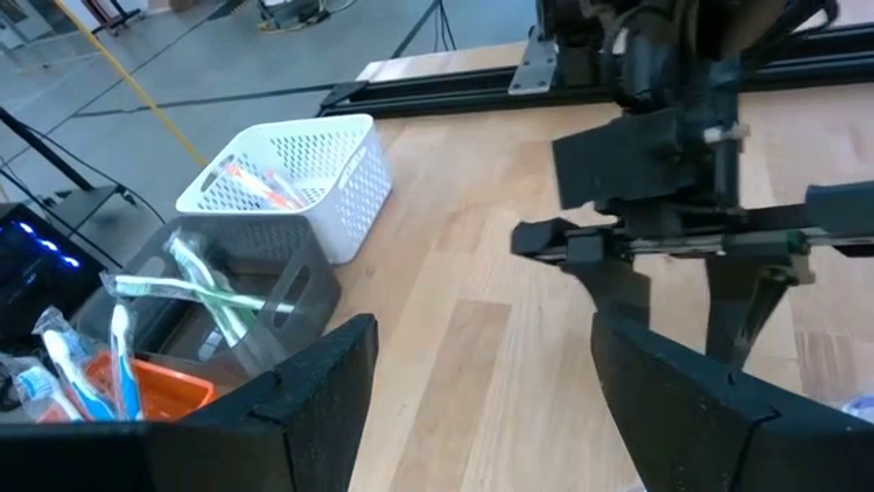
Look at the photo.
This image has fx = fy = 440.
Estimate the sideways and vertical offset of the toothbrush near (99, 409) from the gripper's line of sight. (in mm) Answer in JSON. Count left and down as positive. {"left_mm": 273, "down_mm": 174}
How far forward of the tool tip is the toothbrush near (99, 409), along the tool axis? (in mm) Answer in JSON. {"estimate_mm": 177}
